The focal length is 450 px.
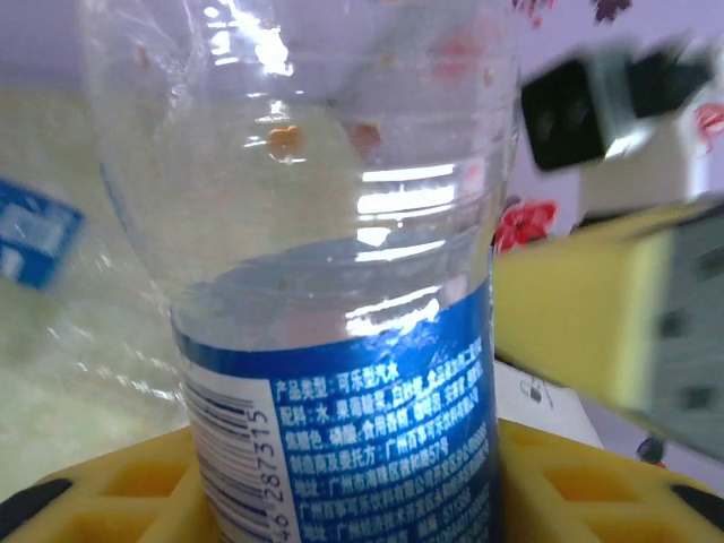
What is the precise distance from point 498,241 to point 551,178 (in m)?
0.12

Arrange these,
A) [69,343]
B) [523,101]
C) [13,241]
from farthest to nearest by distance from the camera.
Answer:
[69,343] > [13,241] > [523,101]

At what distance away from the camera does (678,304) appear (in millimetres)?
85

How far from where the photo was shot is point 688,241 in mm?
85

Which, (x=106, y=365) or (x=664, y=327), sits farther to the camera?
(x=106, y=365)

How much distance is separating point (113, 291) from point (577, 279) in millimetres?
383

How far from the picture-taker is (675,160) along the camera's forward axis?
6.06 inches

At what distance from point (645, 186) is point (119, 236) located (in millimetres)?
403

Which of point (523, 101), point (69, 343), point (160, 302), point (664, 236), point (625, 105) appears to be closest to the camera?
point (664, 236)

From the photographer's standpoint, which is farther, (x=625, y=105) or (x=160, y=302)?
(x=160, y=302)

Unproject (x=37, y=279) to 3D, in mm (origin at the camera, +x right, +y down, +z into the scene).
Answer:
(-227, 6, 308)

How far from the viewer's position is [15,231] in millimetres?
290

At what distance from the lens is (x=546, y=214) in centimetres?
65.3

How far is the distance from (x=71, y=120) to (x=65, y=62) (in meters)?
0.07

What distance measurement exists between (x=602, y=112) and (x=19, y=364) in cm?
37.8

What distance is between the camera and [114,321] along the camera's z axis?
0.36 m

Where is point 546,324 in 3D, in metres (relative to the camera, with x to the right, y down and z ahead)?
(0.038, 0.011, 0.090)

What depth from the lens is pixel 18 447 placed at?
28.6 cm

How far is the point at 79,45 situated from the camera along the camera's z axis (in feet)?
1.47

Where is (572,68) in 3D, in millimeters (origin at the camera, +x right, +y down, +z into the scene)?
(78, -75, 162)

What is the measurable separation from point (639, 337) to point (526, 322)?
2.0 cm

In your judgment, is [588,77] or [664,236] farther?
[588,77]

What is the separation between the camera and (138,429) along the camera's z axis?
1.101ft
